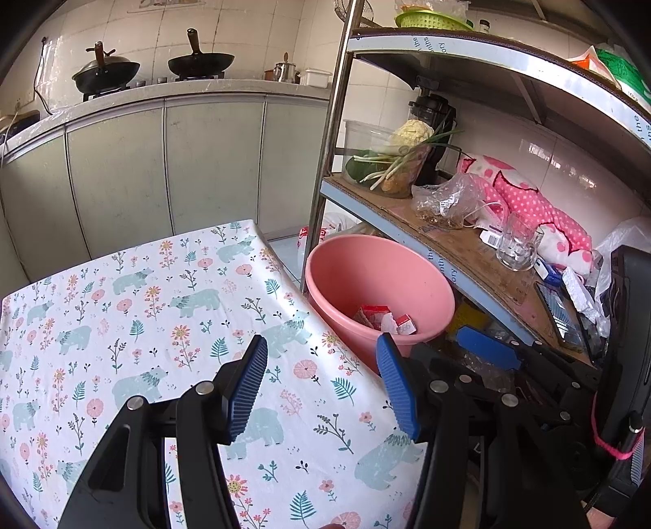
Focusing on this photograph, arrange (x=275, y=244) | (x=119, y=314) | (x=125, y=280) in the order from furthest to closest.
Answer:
(x=275, y=244) → (x=125, y=280) → (x=119, y=314)

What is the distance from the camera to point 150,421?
5.8cm

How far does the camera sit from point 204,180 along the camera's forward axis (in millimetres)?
839

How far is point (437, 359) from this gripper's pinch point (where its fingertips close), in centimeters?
6.9

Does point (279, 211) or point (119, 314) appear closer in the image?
point (119, 314)

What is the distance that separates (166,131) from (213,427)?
939mm

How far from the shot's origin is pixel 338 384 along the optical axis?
0.705ft

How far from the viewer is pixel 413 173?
1.701 feet

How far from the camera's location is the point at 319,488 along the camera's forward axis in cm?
13.8

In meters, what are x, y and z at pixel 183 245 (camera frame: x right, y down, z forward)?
(-0.212, -0.048, 0.335)

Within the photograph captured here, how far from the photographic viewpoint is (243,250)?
0.354m

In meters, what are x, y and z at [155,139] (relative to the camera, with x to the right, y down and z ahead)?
(-0.579, -0.474, 0.622)

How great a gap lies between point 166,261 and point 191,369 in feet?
0.597

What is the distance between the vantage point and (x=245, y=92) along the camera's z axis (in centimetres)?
70.2

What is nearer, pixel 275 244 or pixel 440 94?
pixel 440 94

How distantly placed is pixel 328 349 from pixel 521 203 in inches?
22.34

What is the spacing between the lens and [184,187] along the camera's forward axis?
2.636ft

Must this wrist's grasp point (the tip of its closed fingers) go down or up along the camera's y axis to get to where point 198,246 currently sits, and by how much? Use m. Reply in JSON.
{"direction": "up", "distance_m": 0.080}

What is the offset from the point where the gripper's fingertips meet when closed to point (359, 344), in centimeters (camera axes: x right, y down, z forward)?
(4.2, 4.3, 14.9)

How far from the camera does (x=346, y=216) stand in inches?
43.29

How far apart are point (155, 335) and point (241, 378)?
20.5cm

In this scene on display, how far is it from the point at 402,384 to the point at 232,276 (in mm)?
276

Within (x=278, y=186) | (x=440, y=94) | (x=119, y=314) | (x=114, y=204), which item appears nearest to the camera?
(x=119, y=314)

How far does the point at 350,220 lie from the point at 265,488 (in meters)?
1.060

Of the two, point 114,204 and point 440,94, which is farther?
point 114,204

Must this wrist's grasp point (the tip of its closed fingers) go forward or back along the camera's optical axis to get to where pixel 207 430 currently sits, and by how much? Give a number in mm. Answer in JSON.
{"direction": "back", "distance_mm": 74}

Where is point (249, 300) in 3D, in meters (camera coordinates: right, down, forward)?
(-0.087, 0.028, 0.286)
